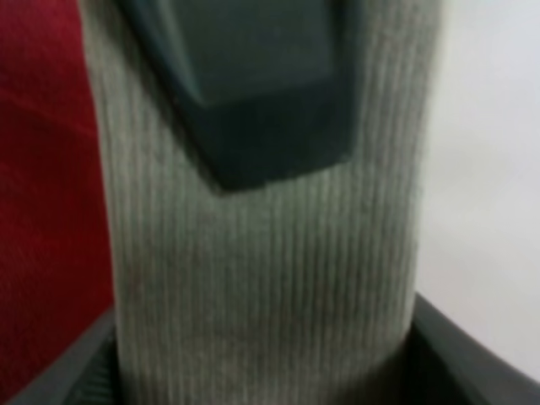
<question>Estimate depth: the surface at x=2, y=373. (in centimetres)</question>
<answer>26.9 cm.</answer>
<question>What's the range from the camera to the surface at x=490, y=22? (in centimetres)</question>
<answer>I'd say 35.2 cm.</answer>
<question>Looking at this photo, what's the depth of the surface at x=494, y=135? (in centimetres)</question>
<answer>Its depth is about 35.2 cm.</answer>
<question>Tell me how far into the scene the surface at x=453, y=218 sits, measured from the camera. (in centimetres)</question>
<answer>That's 37.3 cm.</answer>
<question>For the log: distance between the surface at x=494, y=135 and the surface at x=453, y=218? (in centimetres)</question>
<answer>~6.3 cm</answer>
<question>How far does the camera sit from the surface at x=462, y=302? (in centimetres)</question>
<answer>That's 38.9 cm.</answer>
